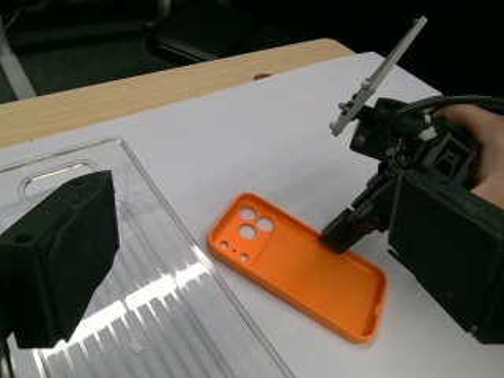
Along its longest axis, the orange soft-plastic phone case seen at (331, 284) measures 16 centimetres.
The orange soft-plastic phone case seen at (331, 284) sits 29 centimetres from the camera.
